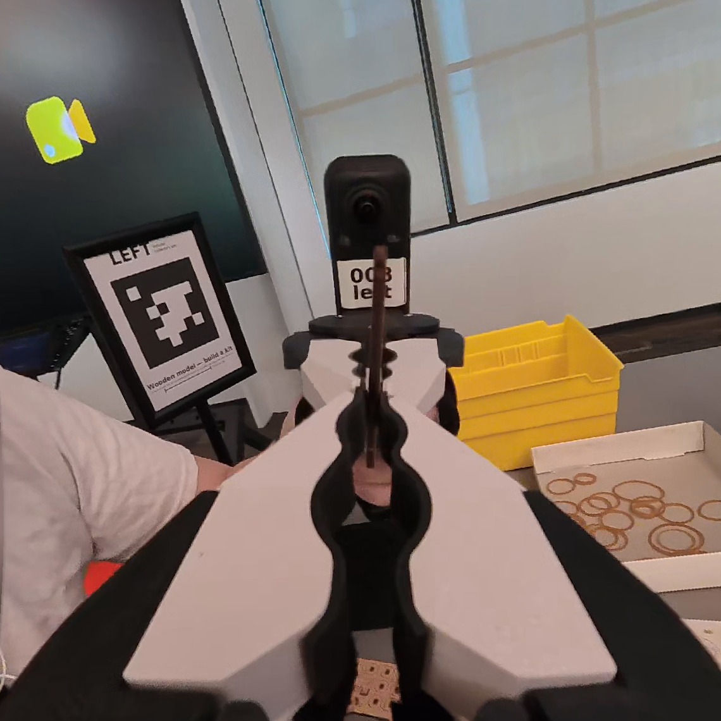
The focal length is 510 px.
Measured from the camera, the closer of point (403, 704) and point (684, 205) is point (403, 704).
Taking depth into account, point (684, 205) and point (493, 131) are 1.03 metres apart.
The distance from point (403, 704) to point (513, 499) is 0.31 metres.
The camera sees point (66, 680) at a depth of 0.06 metres.
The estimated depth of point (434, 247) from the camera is 2.91 metres.
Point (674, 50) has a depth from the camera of 2.58 metres.
